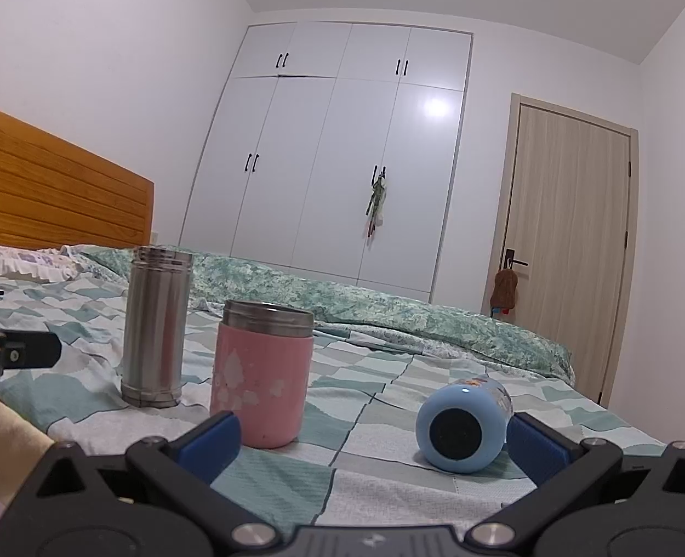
Between point (x=444, y=355) and point (x=464, y=102), the one that comes first in depth is point (x=444, y=355).
Seen from the camera, point (x=136, y=403) lies at a depth of 0.34 meters.
The camera is separated from point (x=683, y=183) by 1.61 meters.
Point (x=444, y=355) lies at a distance from point (x=205, y=157) of about 2.40 meters.
Between point (x=220, y=63) and point (x=674, y=419), the one lying at greater depth is point (x=220, y=63).
Point (x=205, y=157) lies at roughly 2.77 meters from the camera.
